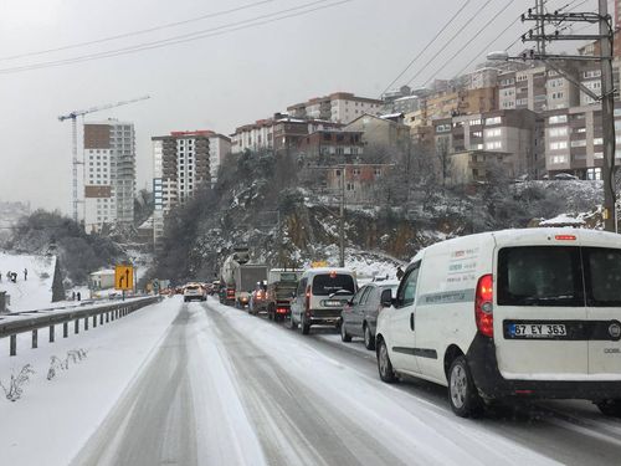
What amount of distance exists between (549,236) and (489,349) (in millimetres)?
1424

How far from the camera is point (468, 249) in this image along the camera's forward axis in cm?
829

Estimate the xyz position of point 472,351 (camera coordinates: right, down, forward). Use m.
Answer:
(1.78, 1.30, 7.82)

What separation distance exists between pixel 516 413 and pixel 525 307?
66.1 inches

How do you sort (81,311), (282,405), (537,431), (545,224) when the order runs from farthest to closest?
(545,224) > (81,311) > (282,405) > (537,431)

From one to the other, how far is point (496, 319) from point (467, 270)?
72 cm

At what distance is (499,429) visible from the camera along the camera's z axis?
7.55m

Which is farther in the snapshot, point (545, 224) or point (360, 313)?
point (545, 224)

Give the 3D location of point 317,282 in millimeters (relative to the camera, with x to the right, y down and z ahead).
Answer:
(208, 1546, 21894)

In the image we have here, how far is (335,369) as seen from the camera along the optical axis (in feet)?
41.6

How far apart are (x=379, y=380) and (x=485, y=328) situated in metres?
3.93

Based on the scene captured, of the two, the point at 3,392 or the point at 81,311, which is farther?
the point at 81,311

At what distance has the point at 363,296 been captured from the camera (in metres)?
17.5

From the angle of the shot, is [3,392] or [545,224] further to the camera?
[545,224]

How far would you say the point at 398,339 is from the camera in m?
10.4

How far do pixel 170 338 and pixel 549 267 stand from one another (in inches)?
562

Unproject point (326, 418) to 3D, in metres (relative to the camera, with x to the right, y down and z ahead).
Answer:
(0.18, 2.13, 8.12)

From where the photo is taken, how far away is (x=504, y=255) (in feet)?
25.5

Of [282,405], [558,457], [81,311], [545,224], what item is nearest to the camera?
[558,457]

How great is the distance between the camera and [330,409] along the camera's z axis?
8.68 m

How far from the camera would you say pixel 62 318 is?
18.3 m

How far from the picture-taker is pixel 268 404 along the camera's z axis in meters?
9.02

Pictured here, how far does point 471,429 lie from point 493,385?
1.70ft
